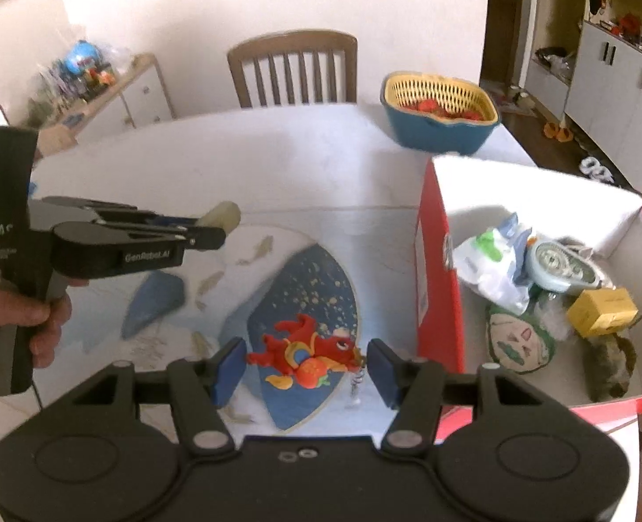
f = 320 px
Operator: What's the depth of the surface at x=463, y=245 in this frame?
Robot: 25.0 cm.
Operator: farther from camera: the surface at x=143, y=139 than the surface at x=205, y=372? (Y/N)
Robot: Y.
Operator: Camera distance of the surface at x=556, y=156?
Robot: 170.0 cm.
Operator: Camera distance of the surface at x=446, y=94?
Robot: 46.6 cm.
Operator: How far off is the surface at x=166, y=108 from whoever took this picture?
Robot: 111.0 cm.
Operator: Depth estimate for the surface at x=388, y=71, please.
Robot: 108.0 cm.
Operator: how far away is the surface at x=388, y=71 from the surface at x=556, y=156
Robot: 146.7 cm.
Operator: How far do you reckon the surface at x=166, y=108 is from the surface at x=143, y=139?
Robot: 74.0 cm.
